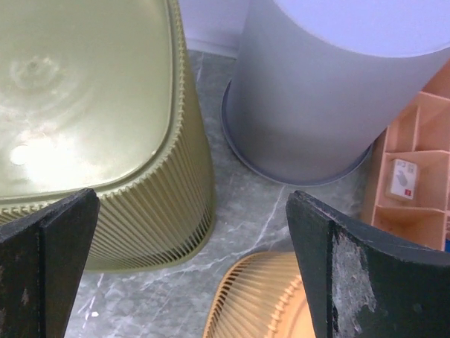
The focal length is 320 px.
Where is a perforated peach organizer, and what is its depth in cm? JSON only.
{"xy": [433, 137], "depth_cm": 45.1}
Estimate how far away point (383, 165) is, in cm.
45.0
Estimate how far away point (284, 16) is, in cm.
25.9
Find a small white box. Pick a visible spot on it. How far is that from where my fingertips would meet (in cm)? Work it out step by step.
Where the fingertips would meet: pixel (191, 198), depth ≈ 14.9 cm
Small white box: pixel (402, 181), depth ≈ 44.1 cm
Forward = object depth − fingertip depth = 44.1 − 14.9 = 29.2 cm
Right of the fingertips ≈ 28.0 cm
Down from the fingertips ≈ 1.3 cm
Total distance = √(forward² + right² + down²) = √(29.2² + 28.0² + 1.3²) = 40.5 cm
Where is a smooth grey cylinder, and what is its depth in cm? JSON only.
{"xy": [321, 88], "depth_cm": 29.1}
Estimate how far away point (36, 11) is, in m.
0.228
